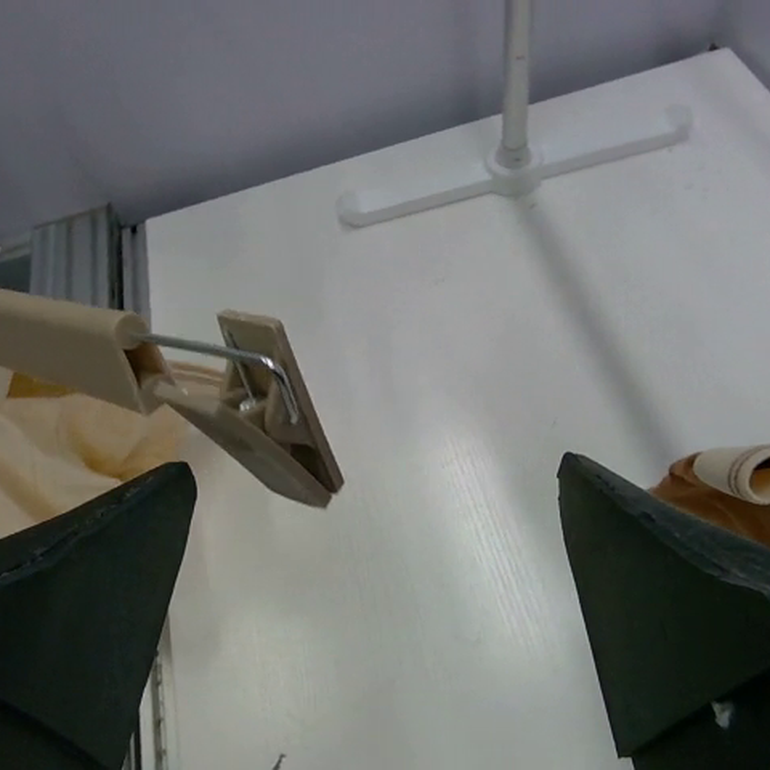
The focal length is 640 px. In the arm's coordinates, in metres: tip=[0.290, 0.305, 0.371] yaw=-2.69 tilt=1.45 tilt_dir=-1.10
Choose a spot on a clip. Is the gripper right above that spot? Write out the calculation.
Clip: at (273, 425)
Spot straight below the gripper: (454, 683)
Offset right in the picture ≈ -0.022 m
Offset up in the picture ≈ 0.008 m
Picture right, in the arm's axes = (cos(yaw), sin(yaw)) = (cos(-2.69), sin(-2.69)) = (-0.900, -0.436)
Picture up, in the arm's axes = (-sin(yaw), cos(yaw)) = (0.436, -0.900)
Move = offset right · picture right + offset up · picture up = -0.022 · (-0.900, -0.436) + 0.008 · (0.436, -0.900) = (0.023, 0.002) m
New position = tip + move = (0.290, 0.305) + (0.023, 0.002) = (0.313, 0.307) m
Length of the move = √(0.023² + 0.002²) = 0.023 m
Lined up (within 0.02 m)? 0.023 ≥ 0.02, so no
